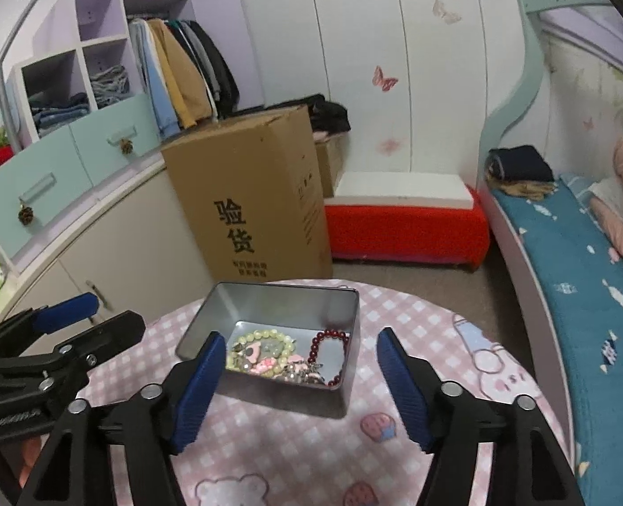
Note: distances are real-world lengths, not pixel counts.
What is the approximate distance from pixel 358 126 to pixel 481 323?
1.117 meters

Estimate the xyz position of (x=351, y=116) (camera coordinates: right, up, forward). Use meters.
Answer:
(0.212, 0.700, 1.277)

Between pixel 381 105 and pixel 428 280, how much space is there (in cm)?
89.6

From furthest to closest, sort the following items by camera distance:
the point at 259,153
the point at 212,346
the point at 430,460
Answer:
1. the point at 259,153
2. the point at 430,460
3. the point at 212,346

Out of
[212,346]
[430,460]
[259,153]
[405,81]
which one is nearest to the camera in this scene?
[212,346]

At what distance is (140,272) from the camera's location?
0.790 meters

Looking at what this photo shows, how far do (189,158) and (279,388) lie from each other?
2.713 ft

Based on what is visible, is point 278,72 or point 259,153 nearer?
point 259,153

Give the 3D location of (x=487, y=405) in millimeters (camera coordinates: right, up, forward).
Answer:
(57, -47, 64)

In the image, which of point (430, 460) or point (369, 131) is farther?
point (369, 131)

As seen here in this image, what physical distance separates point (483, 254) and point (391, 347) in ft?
4.343

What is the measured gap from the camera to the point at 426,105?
1134 millimetres

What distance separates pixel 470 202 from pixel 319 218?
68.1 cm

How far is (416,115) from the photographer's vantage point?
1.184 meters

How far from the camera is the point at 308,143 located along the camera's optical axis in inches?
37.01

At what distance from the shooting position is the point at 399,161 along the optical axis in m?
1.366

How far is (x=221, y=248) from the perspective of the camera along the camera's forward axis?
103.0 centimetres

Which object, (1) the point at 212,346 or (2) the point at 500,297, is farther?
(2) the point at 500,297

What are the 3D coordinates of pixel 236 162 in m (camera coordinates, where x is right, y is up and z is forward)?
(-0.218, 0.272, 0.765)

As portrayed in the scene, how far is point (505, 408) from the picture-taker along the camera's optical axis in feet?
0.203

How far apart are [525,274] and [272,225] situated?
88.5 centimetres

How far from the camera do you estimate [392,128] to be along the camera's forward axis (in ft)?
4.151

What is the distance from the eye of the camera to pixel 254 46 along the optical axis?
111.6 cm
